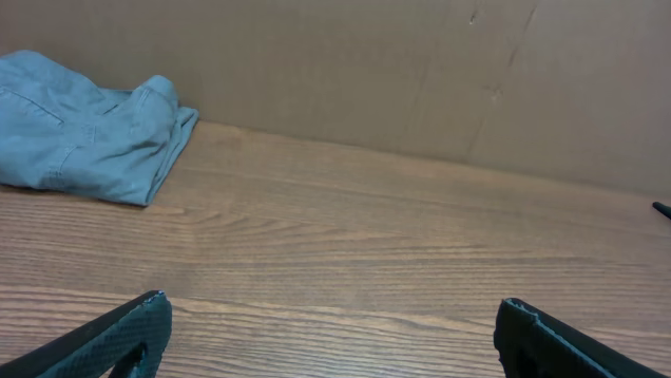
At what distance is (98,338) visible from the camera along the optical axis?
67 mm

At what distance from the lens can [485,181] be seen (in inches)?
24.84

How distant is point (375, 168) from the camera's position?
1.888 feet

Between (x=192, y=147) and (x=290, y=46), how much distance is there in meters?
0.21

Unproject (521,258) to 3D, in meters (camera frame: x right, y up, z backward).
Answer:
(0.241, -0.089, -0.440)

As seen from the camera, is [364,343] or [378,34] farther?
[378,34]

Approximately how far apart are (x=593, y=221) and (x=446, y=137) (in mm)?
285

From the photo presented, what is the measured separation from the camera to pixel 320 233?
39.7 centimetres

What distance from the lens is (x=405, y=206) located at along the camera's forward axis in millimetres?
490

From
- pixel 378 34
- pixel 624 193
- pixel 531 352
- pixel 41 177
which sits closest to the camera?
pixel 531 352

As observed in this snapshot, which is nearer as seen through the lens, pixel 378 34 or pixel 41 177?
pixel 41 177

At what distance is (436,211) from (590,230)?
274mm

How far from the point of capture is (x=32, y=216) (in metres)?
0.32

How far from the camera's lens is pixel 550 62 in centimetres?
58.6

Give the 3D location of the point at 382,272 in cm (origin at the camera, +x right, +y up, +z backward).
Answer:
(5.0, -8.9, -36.3)

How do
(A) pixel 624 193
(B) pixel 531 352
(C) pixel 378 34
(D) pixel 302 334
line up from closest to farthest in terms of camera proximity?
(B) pixel 531 352 → (D) pixel 302 334 → (C) pixel 378 34 → (A) pixel 624 193

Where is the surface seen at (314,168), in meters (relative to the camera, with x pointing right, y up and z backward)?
(-0.032, 0.032, -0.530)

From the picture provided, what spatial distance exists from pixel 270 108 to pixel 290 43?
111mm

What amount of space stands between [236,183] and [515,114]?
1.694 ft

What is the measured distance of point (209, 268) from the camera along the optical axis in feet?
1.04

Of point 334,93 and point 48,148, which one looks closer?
point 48,148

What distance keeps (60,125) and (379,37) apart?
449mm

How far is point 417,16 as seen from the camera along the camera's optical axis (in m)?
0.52
